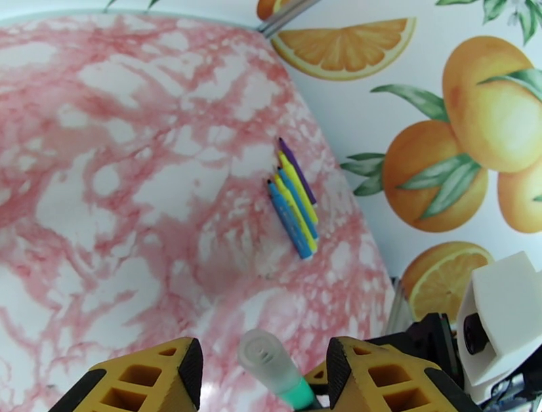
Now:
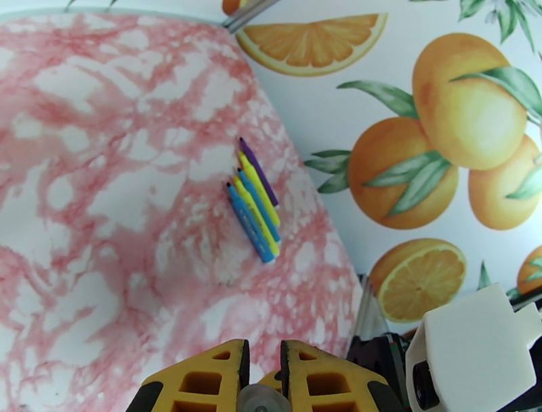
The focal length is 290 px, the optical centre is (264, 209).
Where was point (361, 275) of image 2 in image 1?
[393, 278]
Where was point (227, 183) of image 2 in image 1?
[268, 181]
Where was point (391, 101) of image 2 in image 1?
[422, 104]
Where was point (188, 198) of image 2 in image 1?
[231, 193]
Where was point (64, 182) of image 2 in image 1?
[110, 170]
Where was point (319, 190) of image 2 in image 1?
[354, 192]
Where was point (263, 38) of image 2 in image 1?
[297, 43]
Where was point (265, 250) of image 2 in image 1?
[303, 246]
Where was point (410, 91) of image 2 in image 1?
[441, 95]
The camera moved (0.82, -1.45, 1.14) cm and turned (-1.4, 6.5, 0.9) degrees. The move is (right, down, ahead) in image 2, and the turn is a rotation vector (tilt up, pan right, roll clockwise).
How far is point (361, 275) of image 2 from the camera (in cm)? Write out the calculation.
Match in image 1: (393, 278)
Lens distortion: too large to triangulate
Estimated depth ≈ 72.5 cm
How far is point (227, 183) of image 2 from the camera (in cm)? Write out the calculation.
Match in image 1: (268, 181)
Lens distortion: small
With the camera's turn undone = (268, 181) rotated by (1.4, -6.5, -0.9) degrees = (234, 174)
Disparity in y = 174 - 183 = -9 px, too small to triangulate
Estimated depth ≈ 37.0 cm
